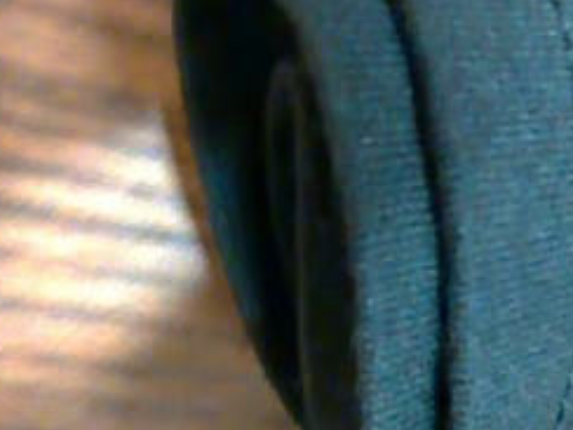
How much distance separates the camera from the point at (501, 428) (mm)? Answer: Approximately 62 mm.
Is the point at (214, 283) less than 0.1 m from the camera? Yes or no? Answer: yes
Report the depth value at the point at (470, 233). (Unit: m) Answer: That's 0.059 m.
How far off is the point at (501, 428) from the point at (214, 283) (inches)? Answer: approx 1.4 in
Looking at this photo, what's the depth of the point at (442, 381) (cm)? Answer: Its depth is about 6.1 cm.
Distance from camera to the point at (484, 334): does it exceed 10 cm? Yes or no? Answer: no
